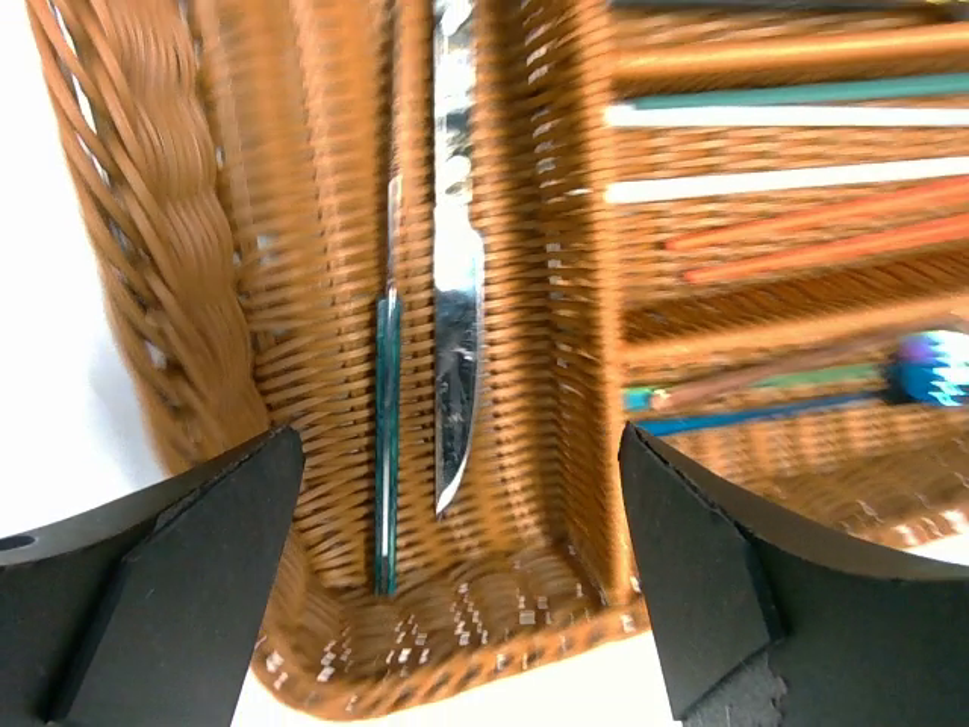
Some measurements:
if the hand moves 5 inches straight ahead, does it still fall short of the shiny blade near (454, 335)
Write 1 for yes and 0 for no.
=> 0
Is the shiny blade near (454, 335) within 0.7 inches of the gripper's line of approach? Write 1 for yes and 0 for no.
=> 0
